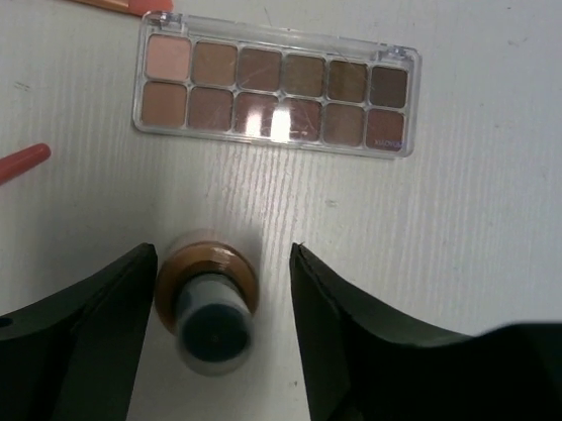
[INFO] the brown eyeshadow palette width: 0.06m
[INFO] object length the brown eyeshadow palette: 0.13m
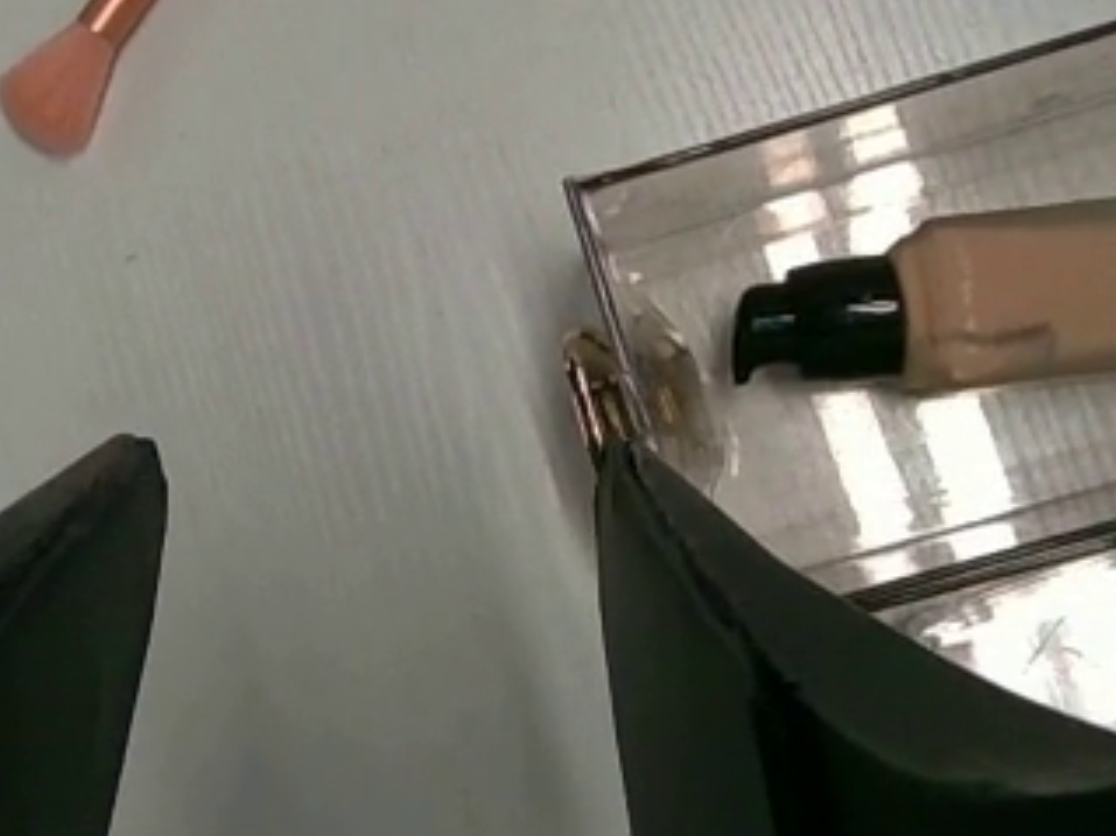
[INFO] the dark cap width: 0.03m
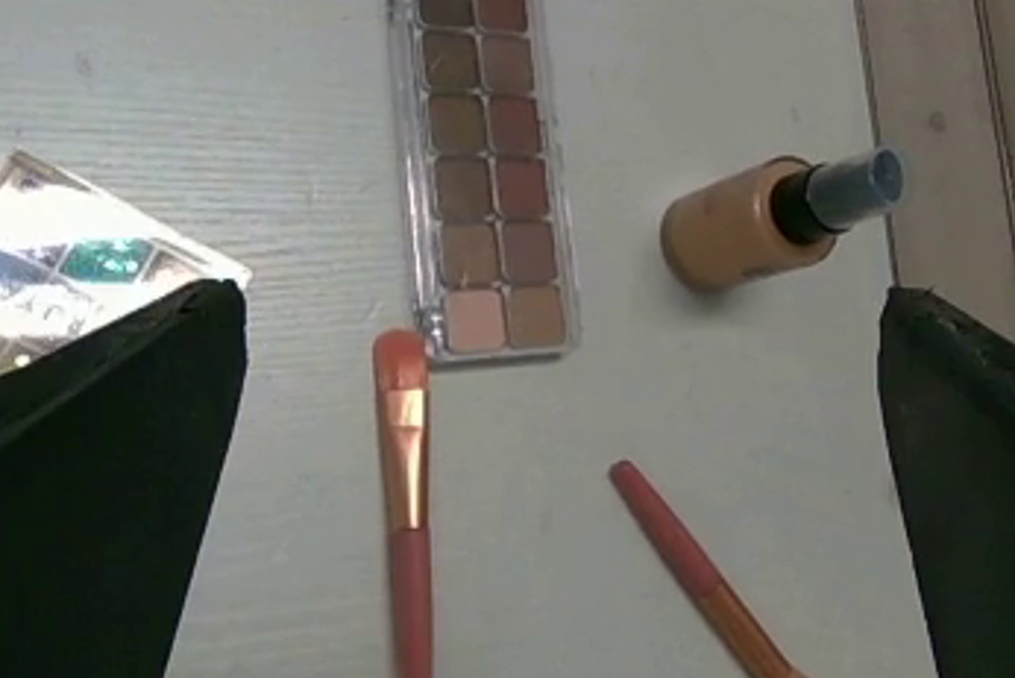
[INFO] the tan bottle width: 0.03m
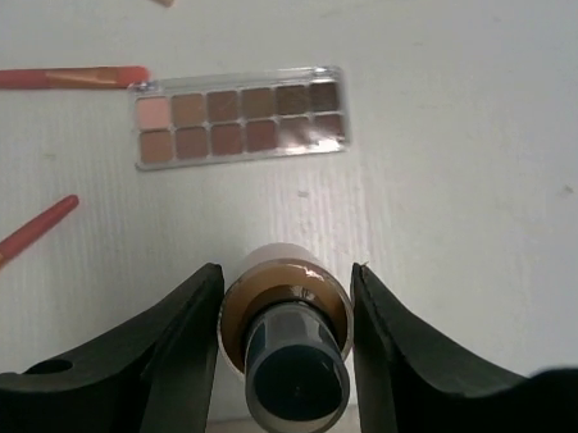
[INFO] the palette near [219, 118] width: 0.05m
